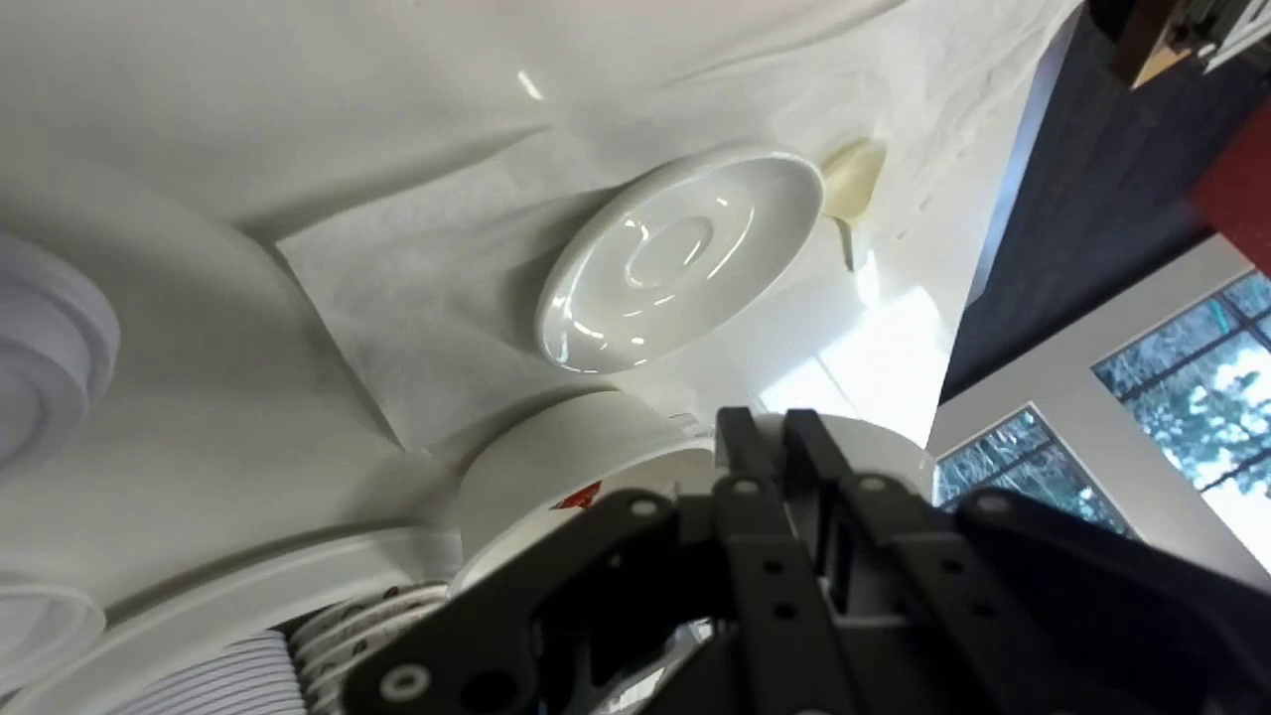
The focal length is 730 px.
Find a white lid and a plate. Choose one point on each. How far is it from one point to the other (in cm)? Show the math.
White lid: pixel (51, 617), depth ≈ 26.6 cm
Plate: pixel (672, 259), depth ≈ 27.4 cm
Difference in the image plane ≈ 26.2 cm
Depth difference = 27.4 − 26.6 = 0.8 cm
Total distance = √(difference in the image plane² + depth difference²) = √(26.2² + 0.8²) = 26.2 cm
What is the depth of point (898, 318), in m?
0.521
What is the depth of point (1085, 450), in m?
4.392
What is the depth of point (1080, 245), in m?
3.363
